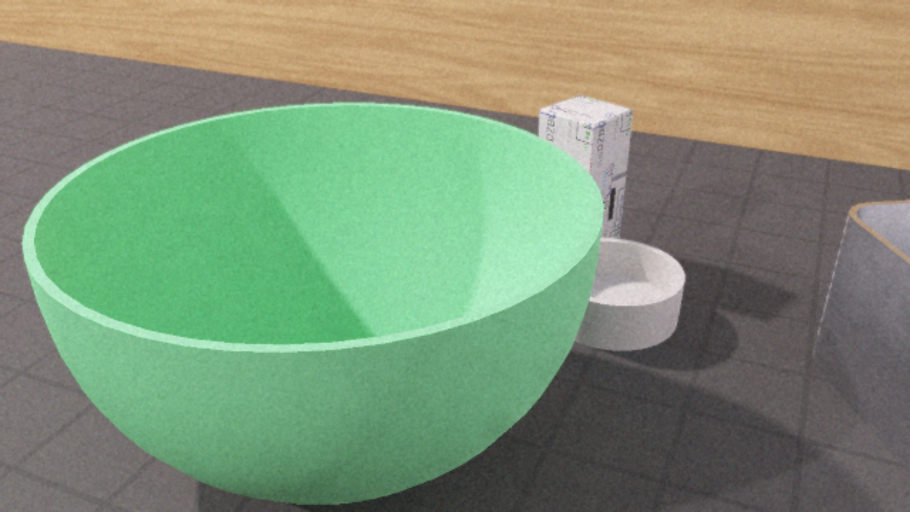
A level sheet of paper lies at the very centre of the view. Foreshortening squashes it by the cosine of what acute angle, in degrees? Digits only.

61

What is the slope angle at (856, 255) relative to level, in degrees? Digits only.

90

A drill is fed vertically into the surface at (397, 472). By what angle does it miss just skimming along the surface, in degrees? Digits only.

25

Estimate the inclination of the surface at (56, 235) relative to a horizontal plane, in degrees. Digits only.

88

